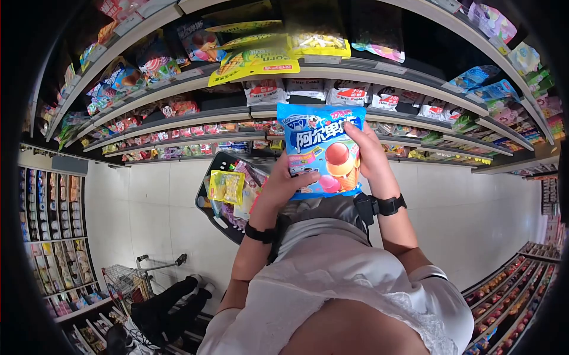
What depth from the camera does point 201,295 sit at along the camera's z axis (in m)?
1.248

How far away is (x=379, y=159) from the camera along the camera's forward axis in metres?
0.298

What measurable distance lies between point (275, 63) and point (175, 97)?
552 millimetres

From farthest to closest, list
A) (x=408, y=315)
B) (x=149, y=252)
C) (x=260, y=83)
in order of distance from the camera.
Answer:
(x=149, y=252) → (x=260, y=83) → (x=408, y=315)

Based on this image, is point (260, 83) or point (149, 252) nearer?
point (260, 83)

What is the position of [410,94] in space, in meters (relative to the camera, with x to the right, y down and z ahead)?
(0.477, -0.360, 0.579)

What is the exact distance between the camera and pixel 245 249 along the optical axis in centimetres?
35.8

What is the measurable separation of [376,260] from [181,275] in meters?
1.865

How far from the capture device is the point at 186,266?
1358 millimetres

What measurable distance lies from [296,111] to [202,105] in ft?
1.943

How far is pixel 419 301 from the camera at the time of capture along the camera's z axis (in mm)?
147

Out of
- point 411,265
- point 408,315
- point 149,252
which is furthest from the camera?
point 149,252

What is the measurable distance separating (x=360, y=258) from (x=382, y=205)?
0.466 feet

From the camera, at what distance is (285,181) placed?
0.321 meters

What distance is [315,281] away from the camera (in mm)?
219

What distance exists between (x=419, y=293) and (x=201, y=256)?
1.654 meters

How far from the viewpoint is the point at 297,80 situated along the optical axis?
0.612 m

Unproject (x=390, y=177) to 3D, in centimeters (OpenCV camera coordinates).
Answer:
(17.9, -0.8, 31.0)

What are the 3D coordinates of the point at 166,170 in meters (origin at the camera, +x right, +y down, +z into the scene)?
(-1.203, -0.103, 1.398)

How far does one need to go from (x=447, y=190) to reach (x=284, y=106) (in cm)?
184.1

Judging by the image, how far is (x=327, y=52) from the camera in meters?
0.387

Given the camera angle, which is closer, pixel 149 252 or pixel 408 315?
pixel 408 315

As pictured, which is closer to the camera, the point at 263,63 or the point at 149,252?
the point at 263,63
